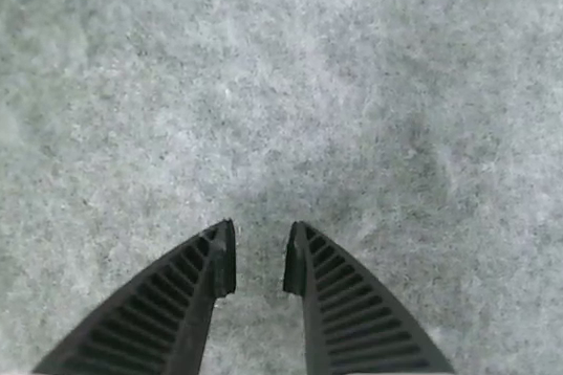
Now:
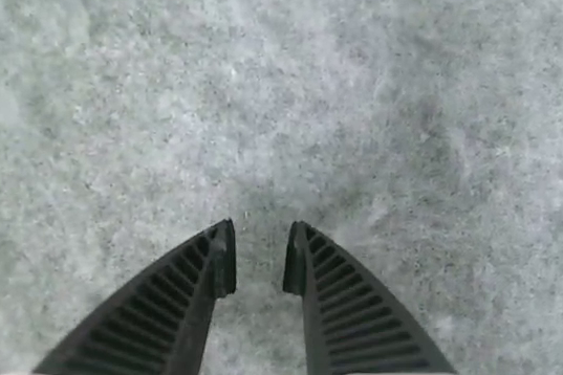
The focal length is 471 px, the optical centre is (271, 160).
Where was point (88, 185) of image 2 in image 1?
[86, 202]
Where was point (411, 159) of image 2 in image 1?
[399, 174]
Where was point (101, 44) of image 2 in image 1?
[99, 65]
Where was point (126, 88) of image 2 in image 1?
[123, 107]
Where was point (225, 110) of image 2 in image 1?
[220, 128]
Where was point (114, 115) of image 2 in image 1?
[112, 133]
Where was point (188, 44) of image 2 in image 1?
[183, 64]
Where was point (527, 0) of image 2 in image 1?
[510, 21]
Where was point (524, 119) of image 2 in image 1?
[509, 136]
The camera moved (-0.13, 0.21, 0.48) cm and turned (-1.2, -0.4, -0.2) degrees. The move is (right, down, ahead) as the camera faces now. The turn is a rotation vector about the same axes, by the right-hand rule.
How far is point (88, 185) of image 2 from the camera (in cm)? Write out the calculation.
Same point in image 1: (86, 202)
Lens distortion: small
Corrected for the turn = (86, 202) rotated by (1.2, 0.4, 0.2) degrees = (90, 191)
Shift in y = 191 − 185 = 6 px, too small to triangulate
Depth by eye ≈ 14.3 cm
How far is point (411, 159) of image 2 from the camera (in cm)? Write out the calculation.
Same point in image 1: (399, 174)
Lens distortion: small
Corrected for the turn = (399, 174) rotated by (1.2, 0.4, 0.2) degrees = (402, 165)
Shift in x = 402 − 411 = -9 px, too small to triangulate
Depth by eye ≈ 15.8 cm
